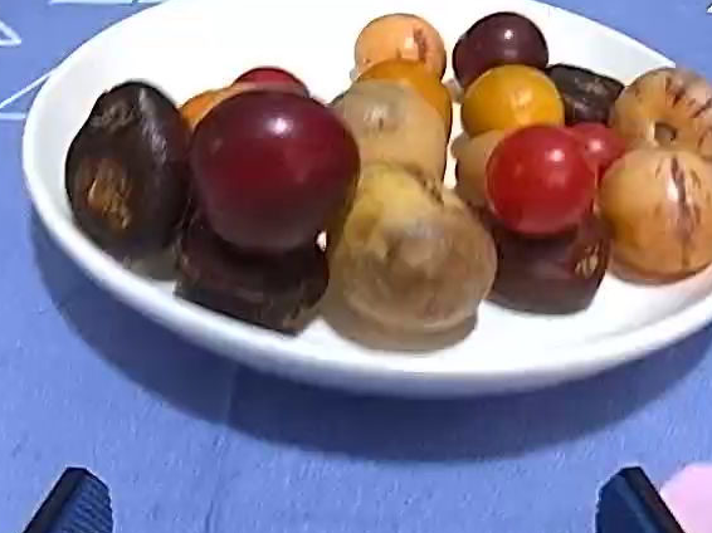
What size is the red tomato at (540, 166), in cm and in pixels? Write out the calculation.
True span ≈ 2.9 cm
Endpoints: (540, 126), (540, 235)
Span in the image = 235 − 126 = 109 px
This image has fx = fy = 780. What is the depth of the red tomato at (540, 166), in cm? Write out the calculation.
Distance from the camera = focal length × true span / span in the image = 780 × 2.9 / 109 = 20.8 cm
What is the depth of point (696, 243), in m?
0.212
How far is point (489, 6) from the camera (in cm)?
34.3
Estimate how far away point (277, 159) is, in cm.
17.2
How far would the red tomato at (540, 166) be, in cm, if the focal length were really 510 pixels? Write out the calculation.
Distance from the camera = focal length × true span / span in the image = 510 × 2.9 / 109 = 13.6 cm
